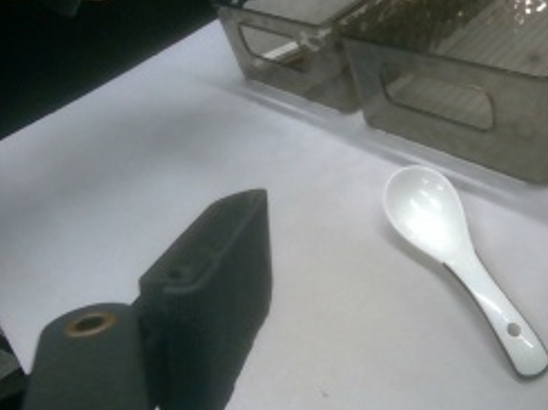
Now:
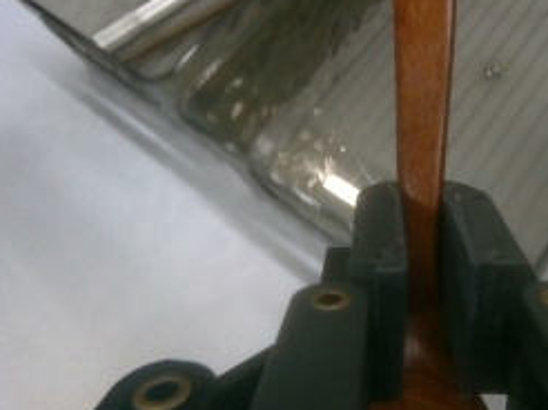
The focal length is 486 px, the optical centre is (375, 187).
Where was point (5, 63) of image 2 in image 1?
[186, 82]
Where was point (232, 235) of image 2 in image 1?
[351, 150]
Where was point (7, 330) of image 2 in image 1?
[181, 210]
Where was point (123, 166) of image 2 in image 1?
[270, 123]
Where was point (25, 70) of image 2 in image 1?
[200, 84]
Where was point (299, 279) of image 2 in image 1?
[401, 167]
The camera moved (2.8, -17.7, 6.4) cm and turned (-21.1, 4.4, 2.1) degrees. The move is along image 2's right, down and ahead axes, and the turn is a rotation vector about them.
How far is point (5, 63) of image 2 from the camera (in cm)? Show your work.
In image 1: (186, 82)
Lens distortion: small
Without the rotation = (186, 82) rotated by (21.1, -4.4, -2.1) degrees = (96, -131)
Shift in y = -131 − 63 = -194 px
Pixels from centre = -131 − 187 = -318 px
Depth = (focal length × move down − pixels from centre × move ahead) ÷ shift = (486 × (-17.7) − (-318) × 6.4) ÷ (-194) = (-8602.2 − (-2035.2)) ÷ (-194) = -6567 ÷ (-194) = 33.9 cm
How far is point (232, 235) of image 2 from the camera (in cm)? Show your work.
In image 1: (351, 150)
Lens distortion: small
Without the rotation = (351, 150) rotated by (21.1, -4.4, -2.1) degrees = (303, -44)
Shift in y = -44 − 235 = -279 px
Pixels from centre = -44 − 187 = -231 px
Depth = (focal length × move down − pixels from centre × move ahead) ÷ shift = (486 × (-17.7) − (-231) × 6.4) ÷ (-279) = (-8602.2 − (-1478.4)) ÷ (-279) = -7123.8 ÷ (-279) = 25.5 cm
